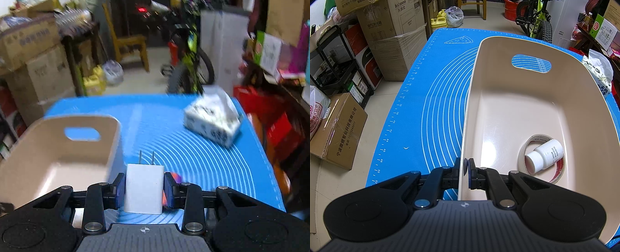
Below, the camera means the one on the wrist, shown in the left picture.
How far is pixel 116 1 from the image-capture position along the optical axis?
7.064ft

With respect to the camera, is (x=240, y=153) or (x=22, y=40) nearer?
(x=240, y=153)

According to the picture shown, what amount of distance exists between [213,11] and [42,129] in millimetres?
1498

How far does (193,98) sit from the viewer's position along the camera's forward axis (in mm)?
552

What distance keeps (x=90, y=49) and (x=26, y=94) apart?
911 mm

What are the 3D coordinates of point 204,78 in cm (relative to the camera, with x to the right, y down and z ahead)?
(46.8, -44.5, 152.4)

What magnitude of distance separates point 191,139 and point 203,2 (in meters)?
1.21

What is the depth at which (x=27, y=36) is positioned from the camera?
62.8cm

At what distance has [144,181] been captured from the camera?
0.12 metres

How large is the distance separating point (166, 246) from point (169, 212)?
9.58 inches

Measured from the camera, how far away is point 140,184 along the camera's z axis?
0.12 m

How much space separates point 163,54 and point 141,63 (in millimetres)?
504

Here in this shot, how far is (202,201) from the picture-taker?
0.249 ft

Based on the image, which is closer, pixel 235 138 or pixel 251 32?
pixel 235 138

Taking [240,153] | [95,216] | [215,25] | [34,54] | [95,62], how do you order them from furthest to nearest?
[95,62]
[215,25]
[34,54]
[240,153]
[95,216]

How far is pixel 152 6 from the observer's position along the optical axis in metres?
1.06

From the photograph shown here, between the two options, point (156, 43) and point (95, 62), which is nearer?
point (95, 62)

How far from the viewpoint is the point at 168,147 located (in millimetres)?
386

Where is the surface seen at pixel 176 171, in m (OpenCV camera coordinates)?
(0.045, 0.090, 0.333)

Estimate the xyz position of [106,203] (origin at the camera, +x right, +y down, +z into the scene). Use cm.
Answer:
(-2.7, 4.4, 8.8)

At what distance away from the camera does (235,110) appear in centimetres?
35.9

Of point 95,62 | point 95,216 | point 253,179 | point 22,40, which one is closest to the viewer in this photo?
point 95,216

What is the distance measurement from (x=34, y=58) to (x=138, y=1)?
2.43 m
